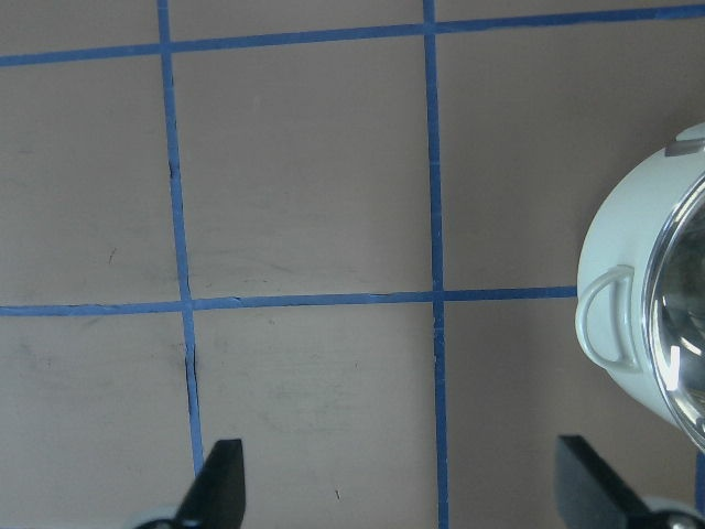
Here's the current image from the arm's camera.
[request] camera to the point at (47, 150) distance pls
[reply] The z-distance from the camera to the point at (47, 150) is 0.481 metres.
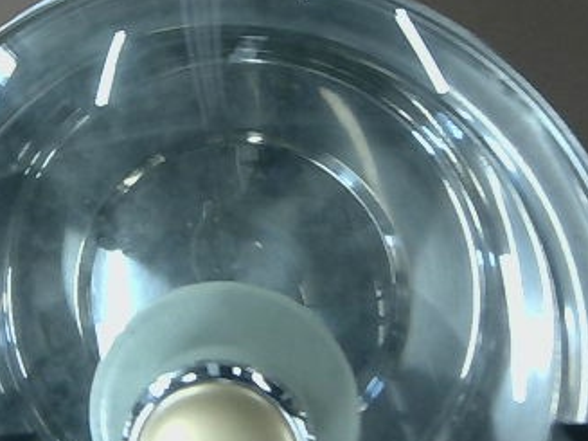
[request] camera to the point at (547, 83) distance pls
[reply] The z-distance from the camera to the point at (547, 83) is 0.371 metres.
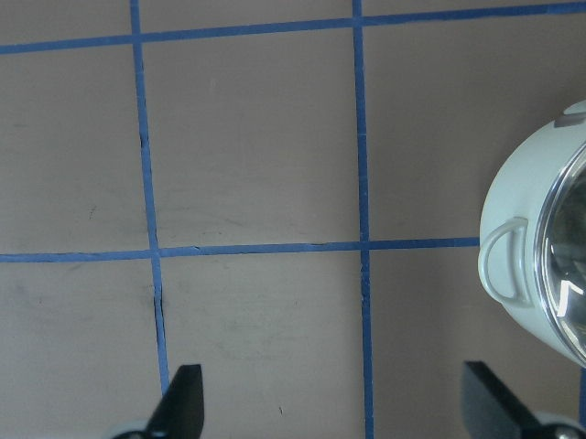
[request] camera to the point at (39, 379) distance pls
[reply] The z-distance from the camera to the point at (39, 379) is 0.515 metres.
